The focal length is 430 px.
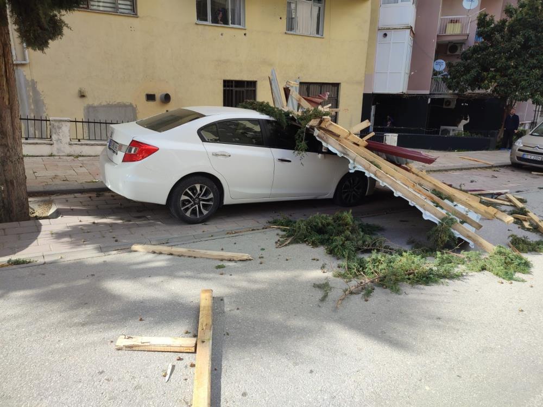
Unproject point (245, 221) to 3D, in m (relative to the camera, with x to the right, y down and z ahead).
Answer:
(-0.41, 0.28, 6.84)

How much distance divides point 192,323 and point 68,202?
4536mm

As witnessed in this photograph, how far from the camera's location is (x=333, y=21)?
17.5 metres

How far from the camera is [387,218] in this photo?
7.46 meters

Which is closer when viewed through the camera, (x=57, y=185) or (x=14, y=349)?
(x=14, y=349)

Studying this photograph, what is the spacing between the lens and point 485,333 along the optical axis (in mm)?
3887

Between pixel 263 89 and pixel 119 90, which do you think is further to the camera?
pixel 263 89

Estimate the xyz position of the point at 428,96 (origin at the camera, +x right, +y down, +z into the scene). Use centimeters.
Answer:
(880, -600, 2430)

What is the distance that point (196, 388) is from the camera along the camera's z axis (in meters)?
2.86

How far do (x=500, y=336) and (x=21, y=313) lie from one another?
13.9ft

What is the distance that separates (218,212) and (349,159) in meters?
2.32

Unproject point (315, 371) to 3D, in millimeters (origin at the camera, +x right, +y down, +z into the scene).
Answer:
(324, 1246, 3221)

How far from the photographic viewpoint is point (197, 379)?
295 cm

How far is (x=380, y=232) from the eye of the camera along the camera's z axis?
6.63 metres

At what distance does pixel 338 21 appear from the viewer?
17578 mm

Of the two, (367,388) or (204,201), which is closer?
(367,388)

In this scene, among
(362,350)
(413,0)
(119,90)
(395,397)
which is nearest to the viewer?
(395,397)

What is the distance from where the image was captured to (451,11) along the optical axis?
25.4 metres

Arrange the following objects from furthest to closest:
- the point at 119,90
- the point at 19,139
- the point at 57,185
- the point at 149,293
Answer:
the point at 119,90 > the point at 57,185 > the point at 19,139 > the point at 149,293

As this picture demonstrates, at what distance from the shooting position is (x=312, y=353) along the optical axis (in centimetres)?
344

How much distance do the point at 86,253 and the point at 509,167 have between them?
1376 centimetres

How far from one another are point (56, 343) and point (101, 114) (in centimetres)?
1128

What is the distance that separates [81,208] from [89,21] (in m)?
8.03
